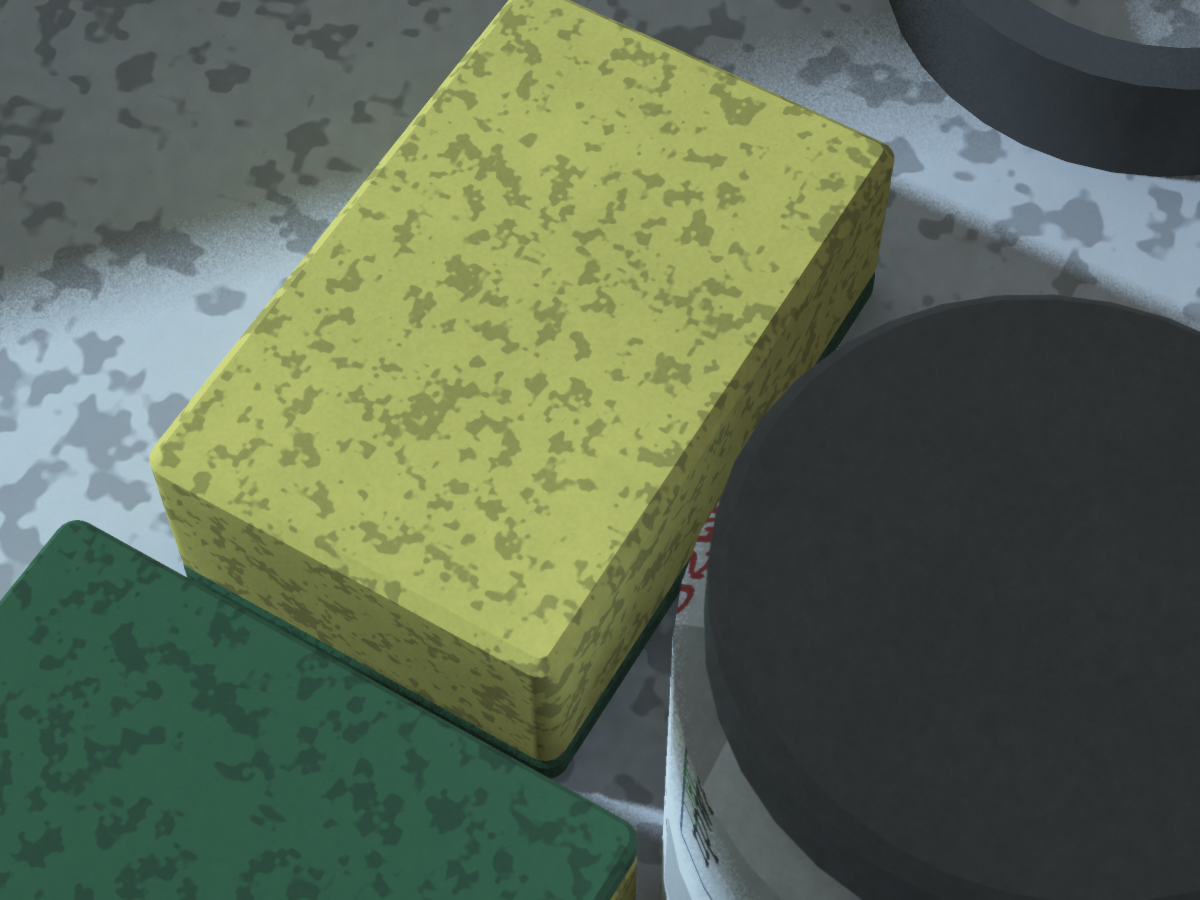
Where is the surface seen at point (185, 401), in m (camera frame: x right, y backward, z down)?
(-0.069, -0.399, -0.008)

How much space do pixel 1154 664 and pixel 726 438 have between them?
4.68 inches

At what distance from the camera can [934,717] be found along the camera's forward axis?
24.7 cm

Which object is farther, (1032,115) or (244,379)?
(1032,115)

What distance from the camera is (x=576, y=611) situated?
336 millimetres

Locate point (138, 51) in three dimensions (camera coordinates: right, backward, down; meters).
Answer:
(-0.084, -0.437, -0.072)

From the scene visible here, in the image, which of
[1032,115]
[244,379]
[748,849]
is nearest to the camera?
[748,849]

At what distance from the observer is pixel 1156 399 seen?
10.50 inches

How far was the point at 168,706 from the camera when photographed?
0.331 metres

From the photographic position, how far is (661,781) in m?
0.365

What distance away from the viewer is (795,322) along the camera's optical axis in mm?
366

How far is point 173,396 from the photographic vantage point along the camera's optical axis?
1.311 ft

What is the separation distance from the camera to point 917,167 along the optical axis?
423 mm

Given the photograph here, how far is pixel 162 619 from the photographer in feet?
1.108

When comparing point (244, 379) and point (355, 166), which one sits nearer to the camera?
point (244, 379)

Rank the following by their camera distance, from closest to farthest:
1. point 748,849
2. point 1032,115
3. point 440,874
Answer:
point 748,849 → point 440,874 → point 1032,115

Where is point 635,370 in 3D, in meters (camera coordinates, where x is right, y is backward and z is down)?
(0.005, -0.356, -0.012)

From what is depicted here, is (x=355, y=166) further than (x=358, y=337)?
Yes

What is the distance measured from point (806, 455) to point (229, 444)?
115mm

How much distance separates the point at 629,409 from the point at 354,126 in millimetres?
104

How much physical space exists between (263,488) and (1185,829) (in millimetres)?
153

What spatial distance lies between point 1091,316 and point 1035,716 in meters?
0.050

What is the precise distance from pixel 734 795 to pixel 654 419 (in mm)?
99
